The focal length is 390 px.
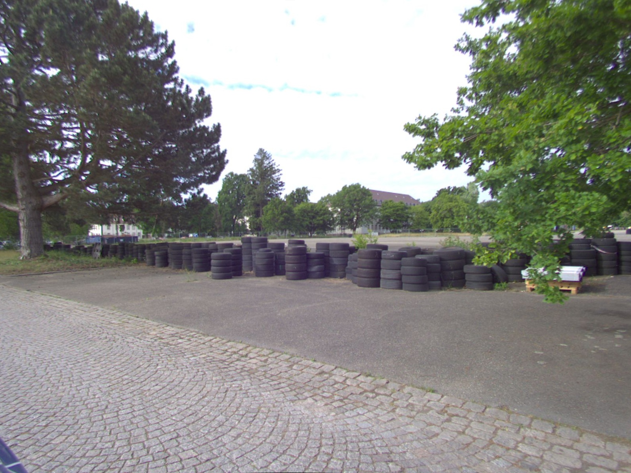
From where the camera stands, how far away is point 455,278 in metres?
10.4

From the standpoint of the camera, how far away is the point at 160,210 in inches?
866

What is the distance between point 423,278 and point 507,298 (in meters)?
1.83

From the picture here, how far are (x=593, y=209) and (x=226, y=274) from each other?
10396 mm

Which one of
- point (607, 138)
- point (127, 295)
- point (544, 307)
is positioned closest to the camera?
point (607, 138)

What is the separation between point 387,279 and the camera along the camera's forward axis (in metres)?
10.4

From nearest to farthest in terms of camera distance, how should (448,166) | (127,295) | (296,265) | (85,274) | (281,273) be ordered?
(448,166), (127,295), (296,265), (281,273), (85,274)

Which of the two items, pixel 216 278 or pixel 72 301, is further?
pixel 216 278

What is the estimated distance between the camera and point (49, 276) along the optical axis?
15.6 m

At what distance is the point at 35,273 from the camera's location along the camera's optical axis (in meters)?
16.4

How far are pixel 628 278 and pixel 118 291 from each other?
1365 cm

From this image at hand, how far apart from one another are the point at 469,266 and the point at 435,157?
5.95 meters

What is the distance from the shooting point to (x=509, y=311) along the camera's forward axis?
719cm

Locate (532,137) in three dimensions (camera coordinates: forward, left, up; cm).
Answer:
(442, -236, 105)

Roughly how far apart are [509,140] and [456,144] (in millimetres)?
599

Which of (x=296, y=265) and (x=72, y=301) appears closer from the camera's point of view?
(x=72, y=301)

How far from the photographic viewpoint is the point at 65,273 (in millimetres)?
16783

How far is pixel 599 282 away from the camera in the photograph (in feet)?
34.5

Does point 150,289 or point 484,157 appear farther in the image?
point 150,289

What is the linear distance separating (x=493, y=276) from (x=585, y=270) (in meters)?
2.01

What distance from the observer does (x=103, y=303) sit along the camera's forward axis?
8.71 m

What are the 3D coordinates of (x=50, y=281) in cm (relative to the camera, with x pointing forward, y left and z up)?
(1375, 963, -158)

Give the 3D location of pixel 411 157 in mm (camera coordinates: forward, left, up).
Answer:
(5960, -1417, 1147)
